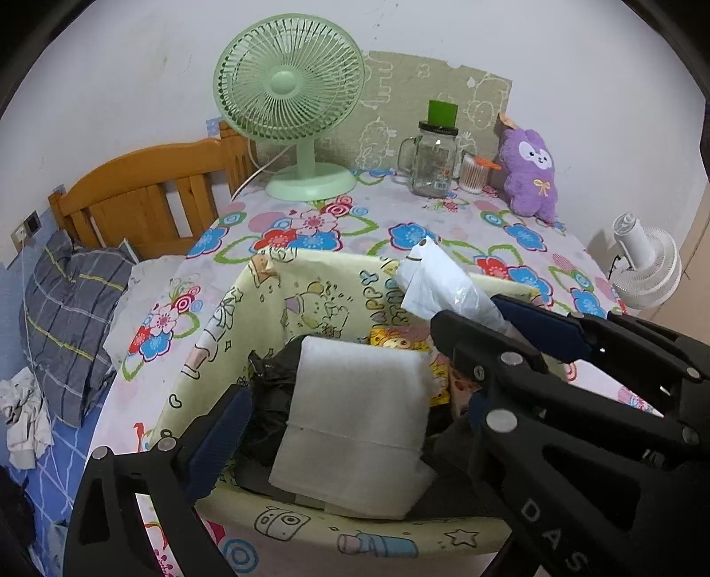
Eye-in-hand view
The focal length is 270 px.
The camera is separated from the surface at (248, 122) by 0.30m.
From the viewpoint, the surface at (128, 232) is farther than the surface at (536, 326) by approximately 0.52m.
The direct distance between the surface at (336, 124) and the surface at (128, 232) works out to 0.76m.
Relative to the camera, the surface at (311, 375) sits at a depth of 0.14m.
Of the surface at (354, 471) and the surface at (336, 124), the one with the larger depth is the surface at (336, 124).
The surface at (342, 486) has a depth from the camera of 0.10m.
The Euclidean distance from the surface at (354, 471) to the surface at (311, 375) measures 0.05m.
